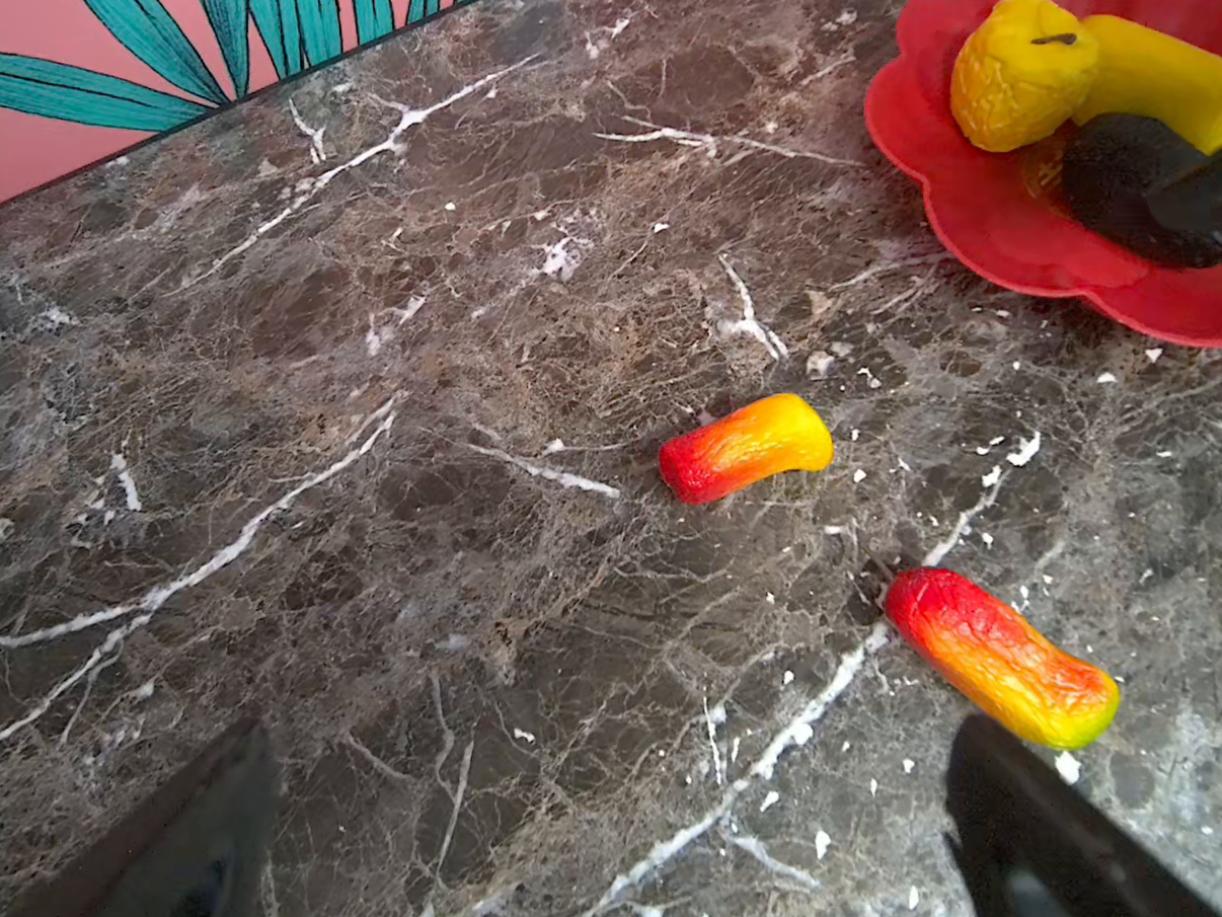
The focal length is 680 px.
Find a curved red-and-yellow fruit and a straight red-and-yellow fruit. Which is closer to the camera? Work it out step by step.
Curved red-and-yellow fruit: pixel (744, 447), depth ~ 31.9 cm
Straight red-and-yellow fruit: pixel (1002, 655), depth ~ 26.3 cm
Compare the depths: 26.3 < 31.9
Closer: straight red-and-yellow fruit
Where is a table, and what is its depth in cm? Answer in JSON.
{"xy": [391, 302], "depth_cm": 41.1}
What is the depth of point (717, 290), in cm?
38.9
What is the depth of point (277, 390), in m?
0.392
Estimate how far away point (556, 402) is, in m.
0.369
